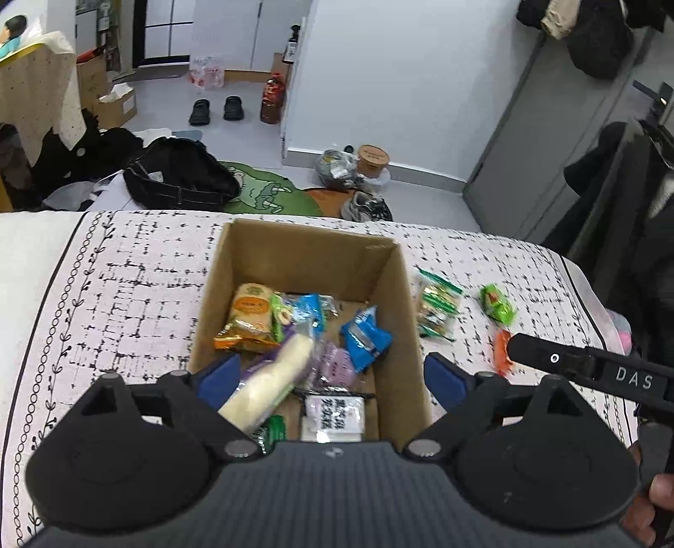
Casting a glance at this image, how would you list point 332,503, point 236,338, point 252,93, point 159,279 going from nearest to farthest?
point 332,503, point 236,338, point 159,279, point 252,93

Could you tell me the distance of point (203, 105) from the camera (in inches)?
54.53

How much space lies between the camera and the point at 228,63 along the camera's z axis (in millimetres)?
1834

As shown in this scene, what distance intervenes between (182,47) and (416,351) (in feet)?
10.138

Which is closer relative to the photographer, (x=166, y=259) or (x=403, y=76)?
(x=166, y=259)

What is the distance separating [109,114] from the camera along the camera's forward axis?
1166 mm

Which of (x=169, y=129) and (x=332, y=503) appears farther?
(x=169, y=129)

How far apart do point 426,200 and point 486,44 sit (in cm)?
80.4

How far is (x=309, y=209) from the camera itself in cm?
114.5

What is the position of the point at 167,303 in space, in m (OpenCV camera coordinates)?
(-0.174, 0.024, 0.300)

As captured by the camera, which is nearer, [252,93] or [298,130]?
[298,130]

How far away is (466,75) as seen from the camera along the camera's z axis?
3.358 ft

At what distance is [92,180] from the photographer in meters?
0.876

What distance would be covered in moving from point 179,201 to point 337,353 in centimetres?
77.3

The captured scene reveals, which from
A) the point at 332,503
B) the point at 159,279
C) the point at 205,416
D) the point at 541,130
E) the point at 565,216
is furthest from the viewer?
the point at 541,130

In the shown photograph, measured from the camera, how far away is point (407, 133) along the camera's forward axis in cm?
126.4

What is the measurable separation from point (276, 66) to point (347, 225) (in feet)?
5.363

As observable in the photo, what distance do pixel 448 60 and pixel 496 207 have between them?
27.05 inches

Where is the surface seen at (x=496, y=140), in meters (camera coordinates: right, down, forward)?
(0.786, -0.674, 1.240)

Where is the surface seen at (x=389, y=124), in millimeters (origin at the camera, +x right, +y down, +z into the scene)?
(250, -679, 1229)

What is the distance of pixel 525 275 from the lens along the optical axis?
0.434m

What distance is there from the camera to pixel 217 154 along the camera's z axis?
4.195ft

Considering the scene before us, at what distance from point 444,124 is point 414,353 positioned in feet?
4.374
